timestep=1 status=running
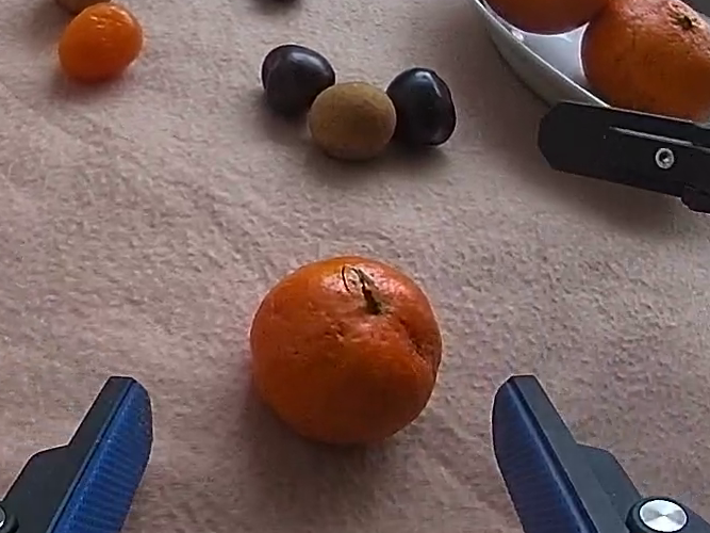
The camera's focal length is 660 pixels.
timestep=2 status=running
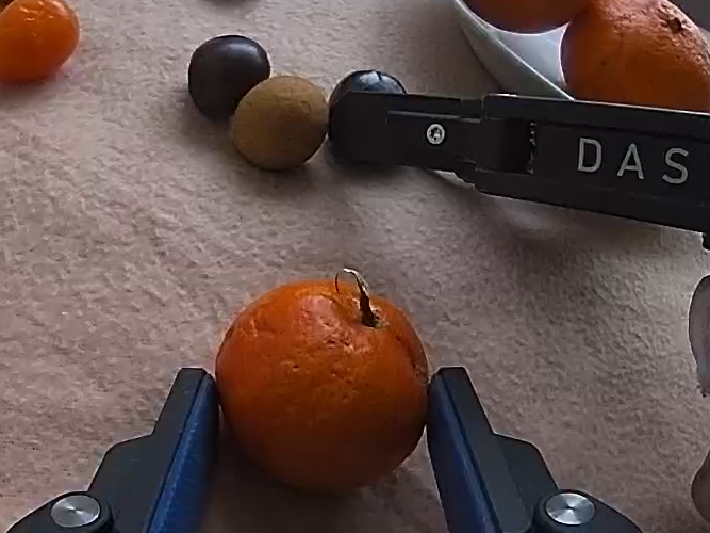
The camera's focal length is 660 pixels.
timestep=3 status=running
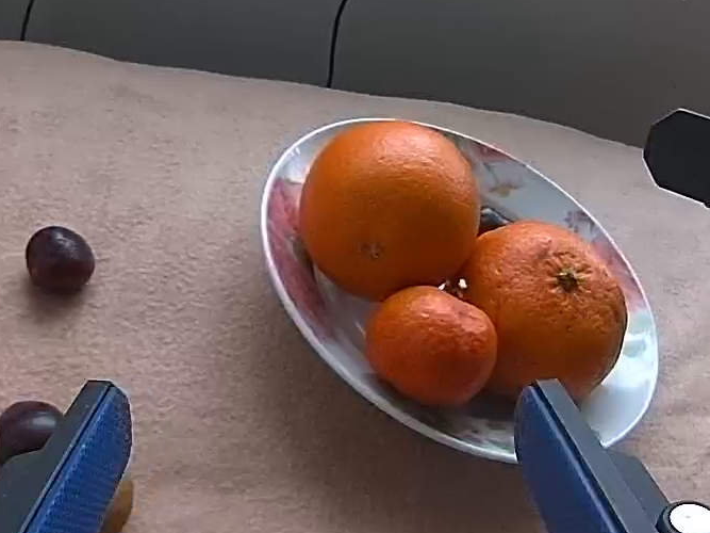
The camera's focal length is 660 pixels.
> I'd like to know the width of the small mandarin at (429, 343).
The real-world width of the small mandarin at (429, 343) is close to 41 millimeters.
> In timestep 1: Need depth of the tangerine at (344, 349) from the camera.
The picture puts the tangerine at (344, 349) at a depth of 123 millimeters.
